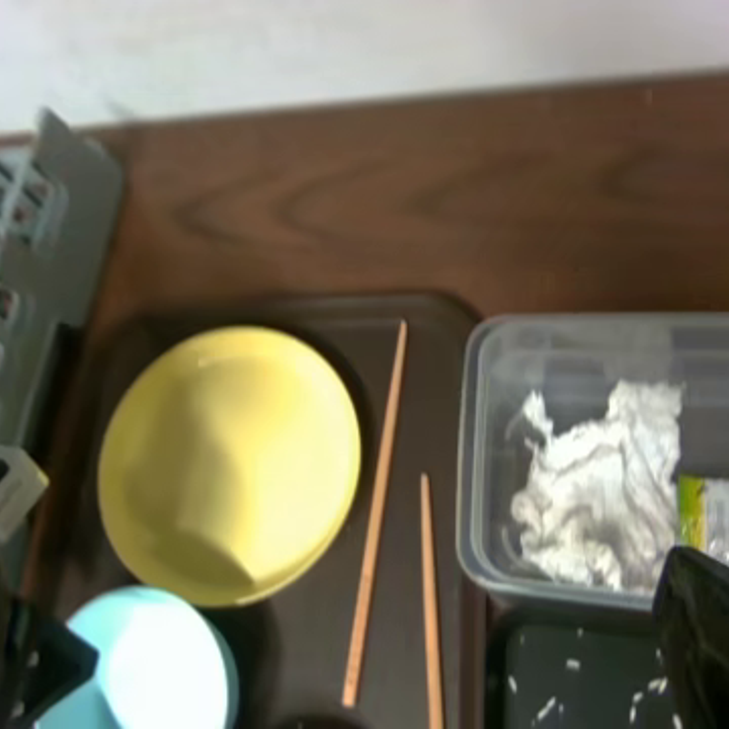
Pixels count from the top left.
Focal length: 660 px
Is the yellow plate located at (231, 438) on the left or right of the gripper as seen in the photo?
left
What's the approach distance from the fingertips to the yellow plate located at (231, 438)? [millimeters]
320
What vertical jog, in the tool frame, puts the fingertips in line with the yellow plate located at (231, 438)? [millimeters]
down: 166
